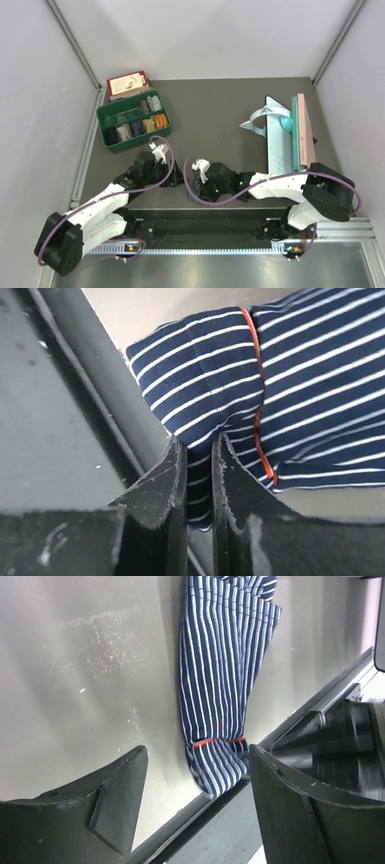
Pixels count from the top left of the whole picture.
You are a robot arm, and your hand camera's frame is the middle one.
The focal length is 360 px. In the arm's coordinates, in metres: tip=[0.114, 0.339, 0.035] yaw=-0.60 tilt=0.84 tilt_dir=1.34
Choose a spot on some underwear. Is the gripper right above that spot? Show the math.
Underwear: pixel (358, 362)
Going straight down, the gripper lands at: (222, 429)
Offset right in the image ~ 0.059 m
Offset up in the image ~ 0.033 m
Image right, in the arm's axes = (cos(yaw), sin(yaw)) = (cos(-0.60), sin(-0.60)) = (0.825, -0.565)
Image up, in the arm's axes = (-sin(yaw), cos(yaw)) = (0.565, 0.825)
Move = offset right * image right + offset up * image up = 0.059 * (0.825, -0.565) + 0.033 * (0.565, 0.825) = (0.067, -0.006) m
Target = tip + move = (0.114, 0.339) + (0.067, -0.006) = (0.181, 0.333) m
Length of the move = sqrt(0.067**2 + (-0.006)**2) = 0.067 m
Lined up (within 0.02 m)? 0.067 >= 0.02, so no
